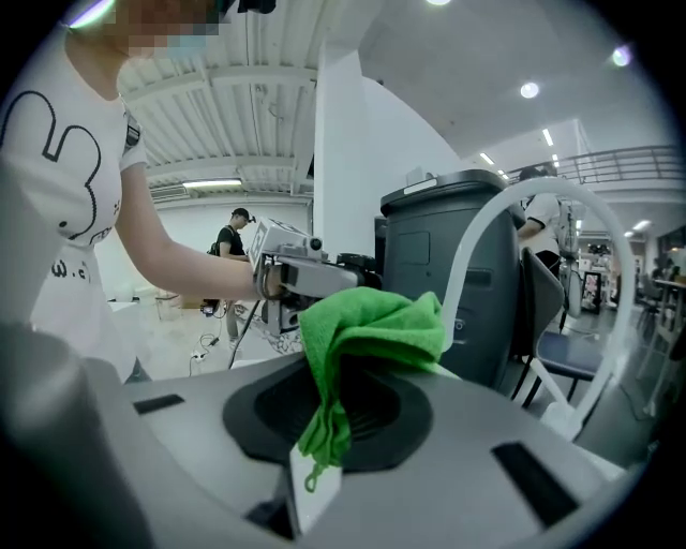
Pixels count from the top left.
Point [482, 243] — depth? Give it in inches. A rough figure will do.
15
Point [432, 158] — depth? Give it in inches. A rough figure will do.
72
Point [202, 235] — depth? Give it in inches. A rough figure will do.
118
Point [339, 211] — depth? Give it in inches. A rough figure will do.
25
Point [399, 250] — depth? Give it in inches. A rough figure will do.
25
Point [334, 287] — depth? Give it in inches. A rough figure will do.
5
